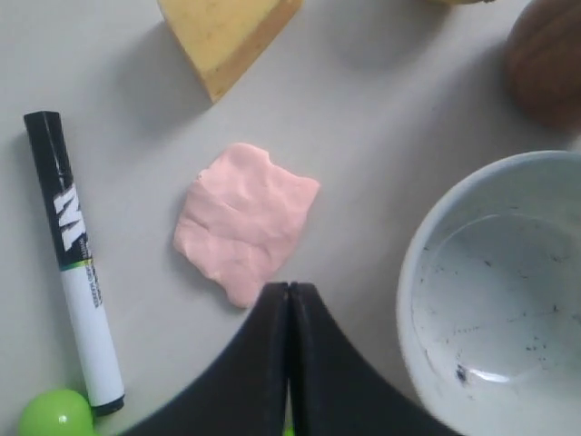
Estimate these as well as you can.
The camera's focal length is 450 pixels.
Prompt: Can you tell how far pixel 303,394 is from the camera?
Response: 7.2 centimetres

Prompt: How far does pixel 238,194 lie from the point of view of this shot?
Response: 22.1 centimetres

Prompt: Depth reading at pixel 64,143?
Response: 22.0 centimetres

